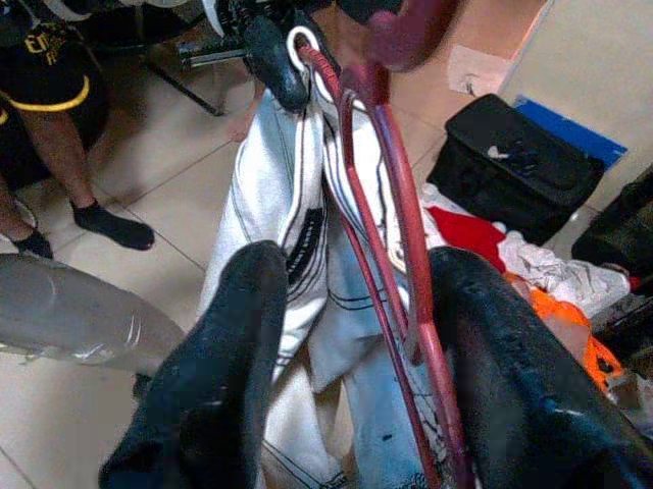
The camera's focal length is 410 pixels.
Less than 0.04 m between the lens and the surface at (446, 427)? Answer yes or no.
No.

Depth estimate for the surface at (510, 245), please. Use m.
1.14 m.

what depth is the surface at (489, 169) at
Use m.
1.21 m.

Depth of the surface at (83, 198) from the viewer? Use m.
1.20 m.

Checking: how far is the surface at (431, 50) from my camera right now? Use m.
0.07 m.

